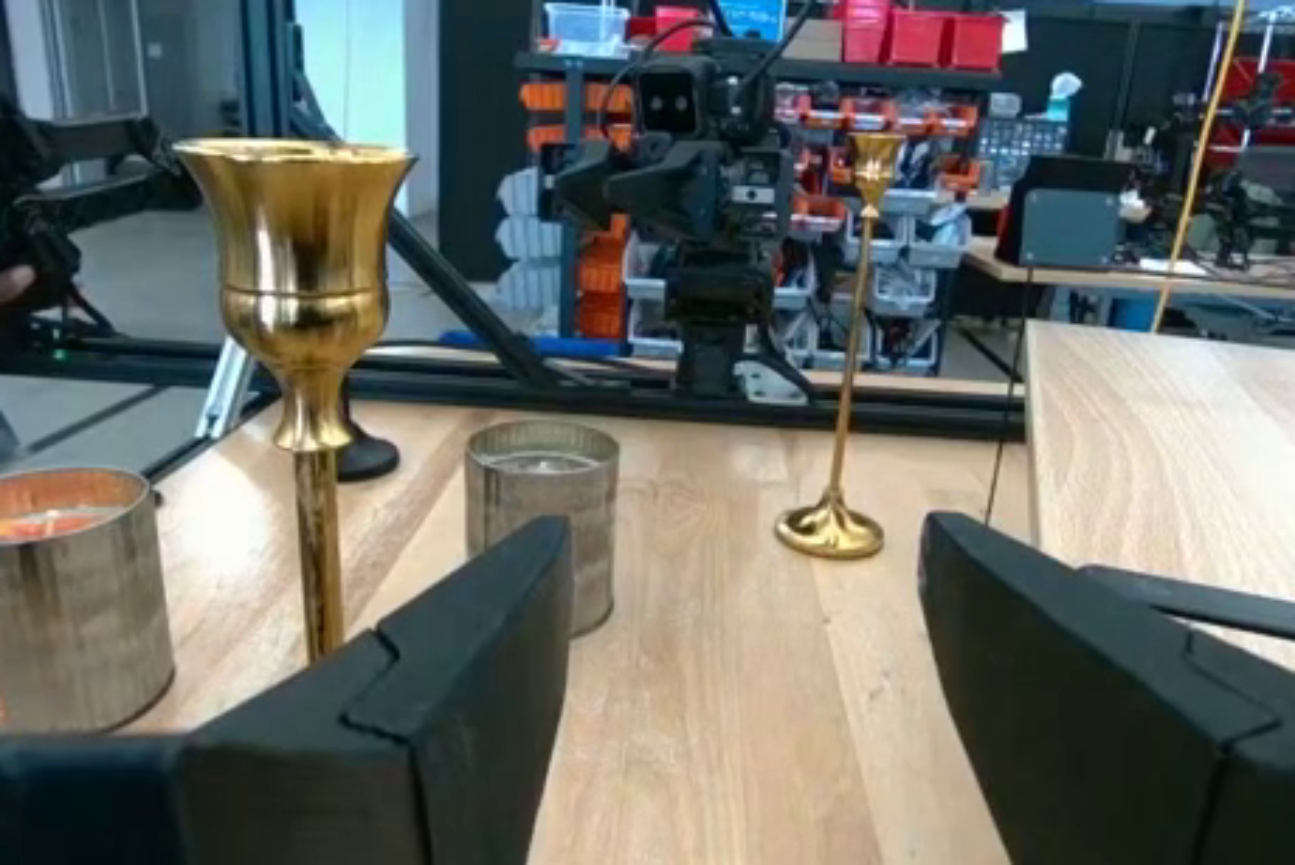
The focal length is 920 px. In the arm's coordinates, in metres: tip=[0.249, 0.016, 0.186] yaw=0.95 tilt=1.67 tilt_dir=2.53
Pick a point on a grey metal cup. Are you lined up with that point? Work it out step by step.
Grey metal cup: pixel (54, 626)
Spot straight below the gripper: below the image
Error right in the image ≈ -0.234 m
Error up in the image ≈ 0.207 m
Image right, in the arm's axes = (cos(yaw), sin(yaw)) = (cos(0.95), sin(0.95)) = (0.582, 0.813)
Image up, in the arm's axes = (-sin(yaw), cos(yaw)) = (-0.813, 0.582)
Move = error right * image right + error up * image up = -0.234 * (0.582, 0.813) + 0.207 * (-0.813, 0.582) = (-0.304, -0.070) m
New position = tip + move = (0.249, 0.016) + (-0.304, -0.070) = (-0.055, -0.054) m
Distance to move = sqrt((-0.304)^2 + (-0.070)^2) = 0.312 m
Lined up (within 0.02 m)? 0.312 >= 0.02, so no
